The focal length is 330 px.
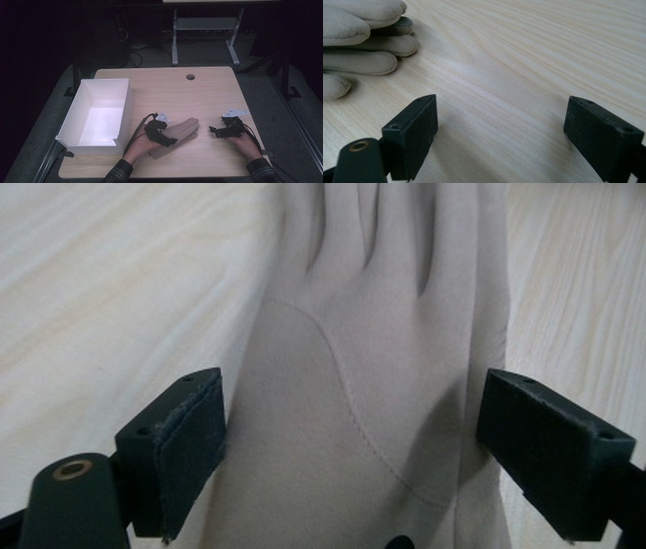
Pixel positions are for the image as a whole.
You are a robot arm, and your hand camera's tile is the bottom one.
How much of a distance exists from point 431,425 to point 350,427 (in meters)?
0.03

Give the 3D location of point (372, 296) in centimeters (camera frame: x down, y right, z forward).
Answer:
(-2.9, 2.1, 14.0)

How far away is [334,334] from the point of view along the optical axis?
0.13m

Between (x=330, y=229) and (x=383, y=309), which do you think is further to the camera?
(x=330, y=229)

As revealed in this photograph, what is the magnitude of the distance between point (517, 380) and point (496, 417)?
0.01 m

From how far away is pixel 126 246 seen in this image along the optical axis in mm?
143

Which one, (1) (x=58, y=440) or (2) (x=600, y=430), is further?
(1) (x=58, y=440)

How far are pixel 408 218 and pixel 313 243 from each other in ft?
0.17

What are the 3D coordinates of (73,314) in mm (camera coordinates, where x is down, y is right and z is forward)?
(-20, -97, 127)

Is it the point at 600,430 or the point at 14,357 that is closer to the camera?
the point at 600,430

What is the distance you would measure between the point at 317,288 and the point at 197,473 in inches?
3.46

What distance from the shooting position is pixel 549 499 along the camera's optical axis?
73mm

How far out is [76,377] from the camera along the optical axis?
0.12m

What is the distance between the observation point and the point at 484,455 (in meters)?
0.10

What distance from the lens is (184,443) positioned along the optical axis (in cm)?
7.3

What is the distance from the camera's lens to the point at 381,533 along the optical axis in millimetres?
95

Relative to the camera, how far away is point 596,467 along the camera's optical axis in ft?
0.20
